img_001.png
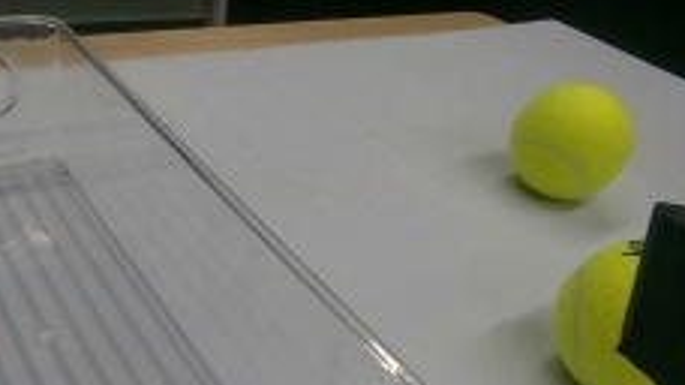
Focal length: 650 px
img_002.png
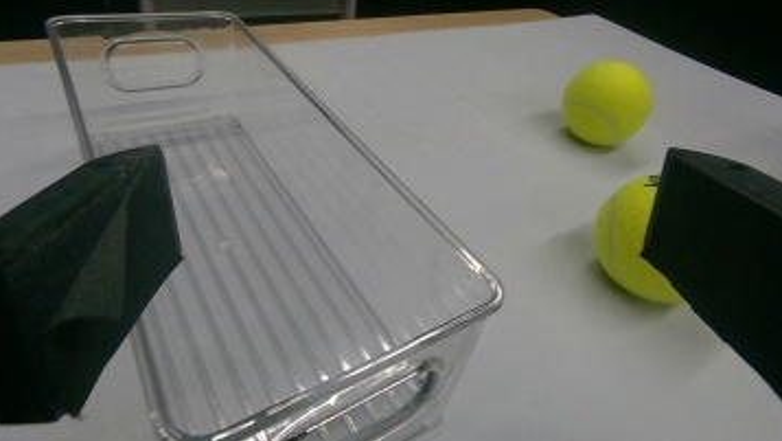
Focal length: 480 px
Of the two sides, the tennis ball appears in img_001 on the right.
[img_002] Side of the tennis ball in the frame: right.
